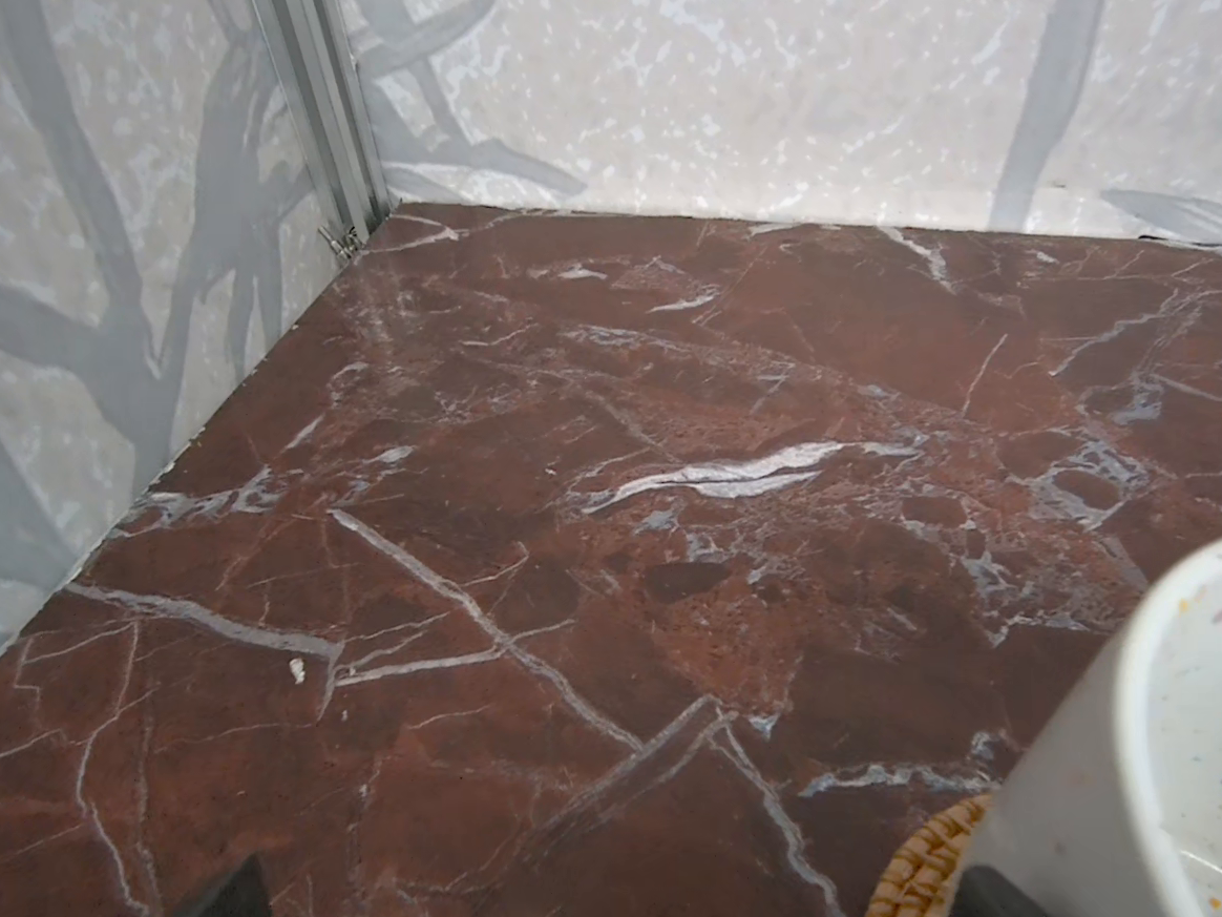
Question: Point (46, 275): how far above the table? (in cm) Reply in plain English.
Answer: It's 4.7 centimetres up.

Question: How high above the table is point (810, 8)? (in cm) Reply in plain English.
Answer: Its height is 8.2 centimetres.

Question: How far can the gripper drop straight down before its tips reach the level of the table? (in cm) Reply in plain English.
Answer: The drop is 7.8 centimetres.

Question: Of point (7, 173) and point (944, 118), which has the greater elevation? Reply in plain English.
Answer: It's point (7, 173).

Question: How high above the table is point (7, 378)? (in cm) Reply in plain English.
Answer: It's 2.7 centimetres up.

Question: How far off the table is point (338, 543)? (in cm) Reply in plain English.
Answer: Its height is 0.0 centimetres.

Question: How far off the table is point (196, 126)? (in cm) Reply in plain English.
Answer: Its height is 6.3 centimetres.

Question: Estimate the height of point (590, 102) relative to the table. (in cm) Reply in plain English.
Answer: Its height is 4.1 centimetres.

